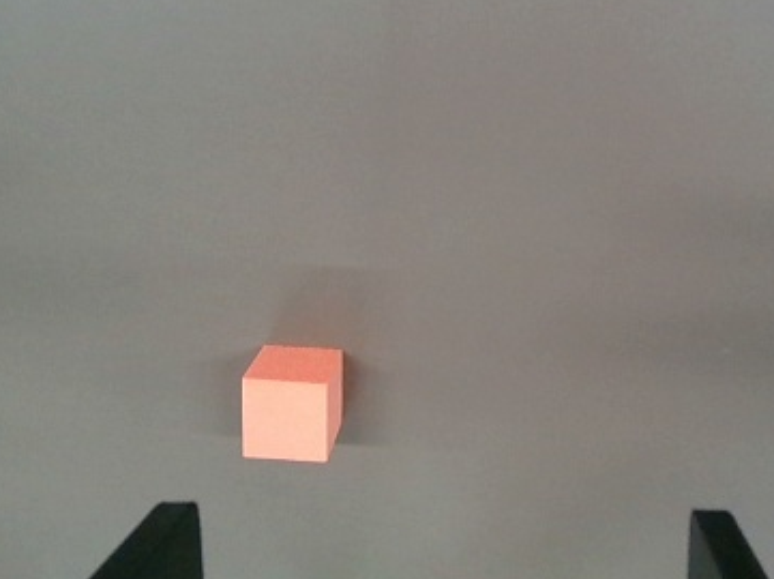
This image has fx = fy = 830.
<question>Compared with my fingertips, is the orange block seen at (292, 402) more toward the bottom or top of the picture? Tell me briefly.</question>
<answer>The orange block seen at (292, 402) is closer to the top edge than the fingertips.</answer>
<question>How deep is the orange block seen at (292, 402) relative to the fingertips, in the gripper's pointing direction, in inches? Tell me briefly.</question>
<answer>16.2 inches ahead.</answer>
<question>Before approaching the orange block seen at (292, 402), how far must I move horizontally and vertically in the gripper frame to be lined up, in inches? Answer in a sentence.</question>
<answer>It's 5.4 inches left and 4.5 inches down in the gripper's frame.</answer>
